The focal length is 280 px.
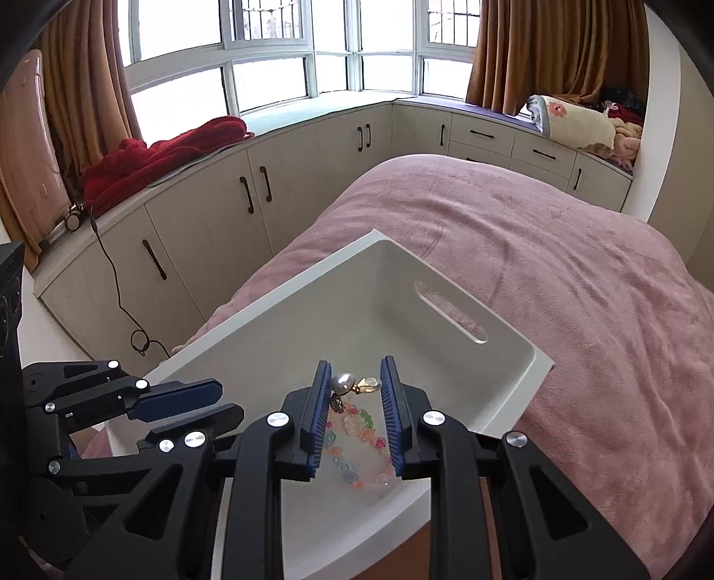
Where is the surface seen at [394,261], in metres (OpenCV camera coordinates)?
(0.033, -0.031, 0.239)

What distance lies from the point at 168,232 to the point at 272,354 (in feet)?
1.93

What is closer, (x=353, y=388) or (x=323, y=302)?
(x=353, y=388)

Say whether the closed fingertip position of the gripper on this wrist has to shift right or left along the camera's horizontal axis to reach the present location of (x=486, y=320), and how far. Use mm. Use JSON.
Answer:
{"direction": "right", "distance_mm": 94}

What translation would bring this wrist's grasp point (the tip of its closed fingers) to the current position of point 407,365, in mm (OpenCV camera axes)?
(50, 32, 136)

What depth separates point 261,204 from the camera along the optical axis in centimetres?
83.8

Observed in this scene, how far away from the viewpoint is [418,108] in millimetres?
1241

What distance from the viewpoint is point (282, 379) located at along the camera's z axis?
0.826ft

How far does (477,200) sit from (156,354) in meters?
0.90

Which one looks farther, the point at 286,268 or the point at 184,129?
the point at 184,129

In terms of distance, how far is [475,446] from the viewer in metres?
0.07

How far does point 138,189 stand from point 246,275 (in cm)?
48.9

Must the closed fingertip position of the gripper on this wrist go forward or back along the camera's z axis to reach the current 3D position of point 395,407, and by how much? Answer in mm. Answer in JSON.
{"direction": "back", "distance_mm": 42}

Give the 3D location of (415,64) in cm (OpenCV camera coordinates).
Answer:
(43.6, -173.0, 146.6)

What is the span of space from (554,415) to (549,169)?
142.1 cm

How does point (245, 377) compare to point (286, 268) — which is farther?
point (286, 268)

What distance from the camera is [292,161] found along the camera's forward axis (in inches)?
34.59

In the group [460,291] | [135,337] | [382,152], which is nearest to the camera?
[460,291]

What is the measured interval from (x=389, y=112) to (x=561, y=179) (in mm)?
1024

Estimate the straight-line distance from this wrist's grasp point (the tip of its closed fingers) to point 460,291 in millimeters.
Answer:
109

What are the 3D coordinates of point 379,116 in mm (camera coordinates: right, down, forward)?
(124, -965, 1240)

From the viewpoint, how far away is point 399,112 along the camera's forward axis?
1.31m

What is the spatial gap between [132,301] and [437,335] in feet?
2.34

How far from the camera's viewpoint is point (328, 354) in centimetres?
27.5

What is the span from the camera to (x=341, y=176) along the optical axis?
3.871 ft

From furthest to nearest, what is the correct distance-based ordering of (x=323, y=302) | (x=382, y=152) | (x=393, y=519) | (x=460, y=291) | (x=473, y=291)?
(x=382, y=152), (x=473, y=291), (x=323, y=302), (x=460, y=291), (x=393, y=519)

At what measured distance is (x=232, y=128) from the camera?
2.044 ft
